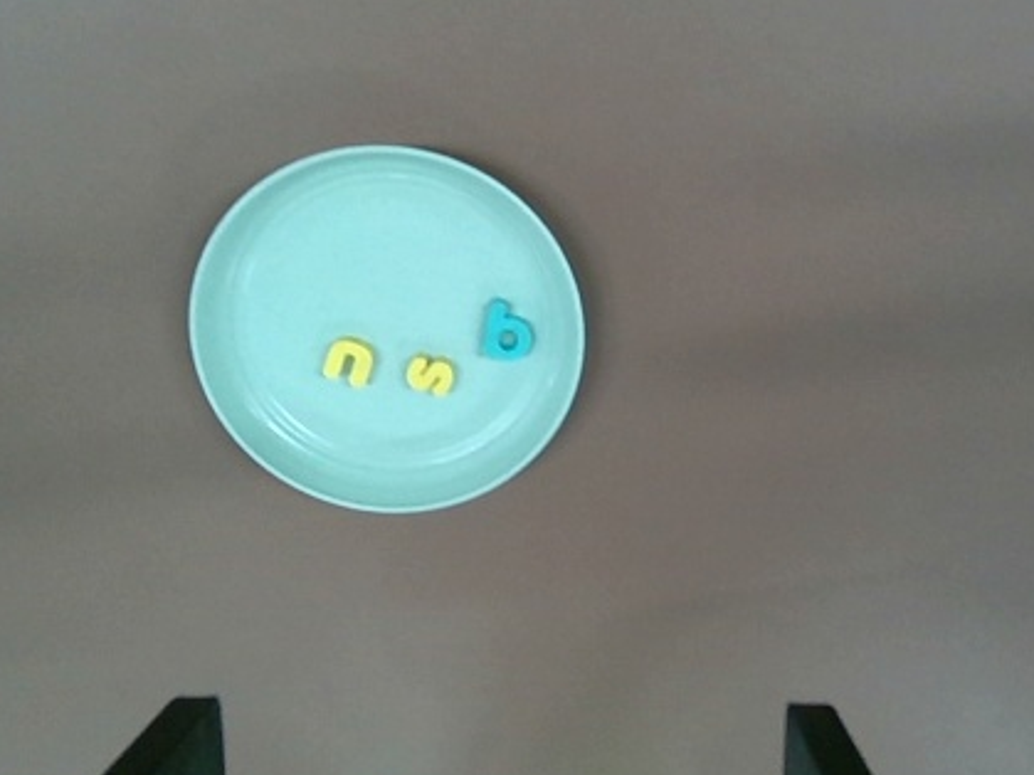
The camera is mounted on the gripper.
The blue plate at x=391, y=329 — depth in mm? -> Around 505 millimetres.
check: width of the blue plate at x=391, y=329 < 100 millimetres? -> no
